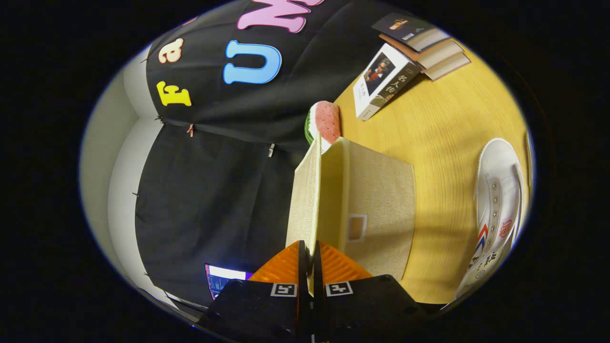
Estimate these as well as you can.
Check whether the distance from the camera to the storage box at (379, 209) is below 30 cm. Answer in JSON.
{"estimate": true}

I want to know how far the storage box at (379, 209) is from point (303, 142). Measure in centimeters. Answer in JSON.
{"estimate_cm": 100.2}

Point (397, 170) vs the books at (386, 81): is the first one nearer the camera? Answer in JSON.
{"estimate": true}

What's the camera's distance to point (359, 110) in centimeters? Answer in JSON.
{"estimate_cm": 39.6}

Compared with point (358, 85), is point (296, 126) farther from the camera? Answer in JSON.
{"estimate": true}

